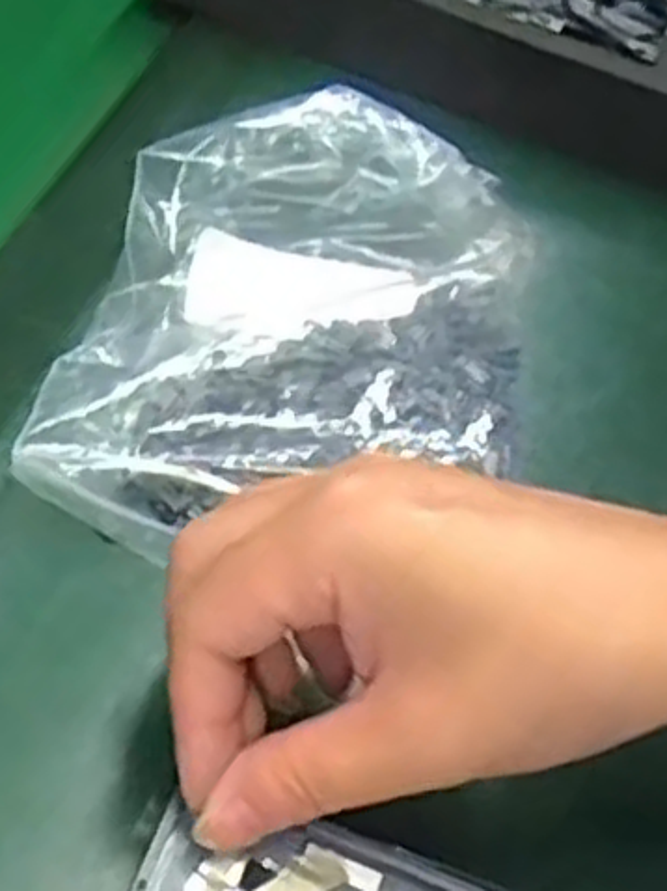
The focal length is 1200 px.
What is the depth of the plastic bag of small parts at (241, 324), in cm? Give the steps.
Endpoints: (15, 439), (513, 439)
Real span ≈ 15.5 cm
Apparent span = 513 − 15 = 498 px
Distance from the camera = focal length × real span / apparent span = 1200 × 15.5 / 498 = 37.3 cm
